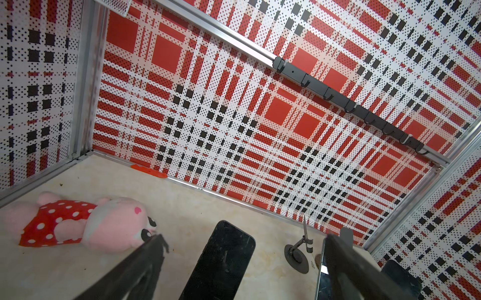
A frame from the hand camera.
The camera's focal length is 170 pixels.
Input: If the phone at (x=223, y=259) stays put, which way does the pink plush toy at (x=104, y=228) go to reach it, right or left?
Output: Right.
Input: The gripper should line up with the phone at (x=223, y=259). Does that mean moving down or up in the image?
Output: Down.
